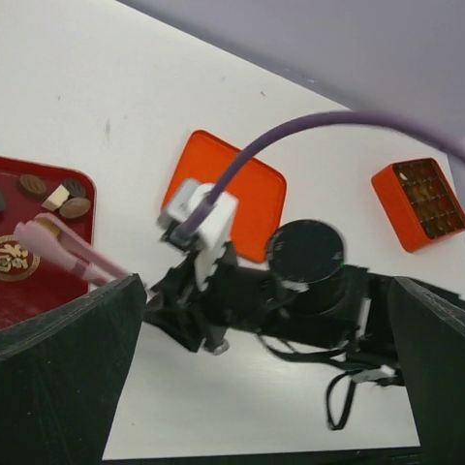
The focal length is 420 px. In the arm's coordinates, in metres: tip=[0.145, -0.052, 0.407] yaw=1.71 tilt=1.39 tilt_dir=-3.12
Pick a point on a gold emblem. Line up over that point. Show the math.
Gold emblem: at (10, 260)
Spot straight below the gripper: (84, 391)
Gap right in the picture ≈ -0.105 m
Gap up in the picture ≈ 0.134 m
Picture right, in the arm's axes = (cos(yaw), sin(yaw)) = (cos(1.71), sin(1.71)) = (-0.139, 0.990)
Picture up, in the arm's axes = (-sin(yaw), cos(yaw)) = (-0.990, -0.139)
Move = gap right × picture right + gap up × picture up = -0.105 × (-0.139, 0.990) + 0.134 × (-0.990, -0.139) = (-0.118, -0.123) m
Target = tip + move = (0.145, -0.052) + (-0.118, -0.123) = (0.027, -0.175) m
Length of the move = √((-0.118)² + (-0.123)²) = 0.170 m
Lined up already (within 0.02 m)? 0.170 ≥ 0.02, so no
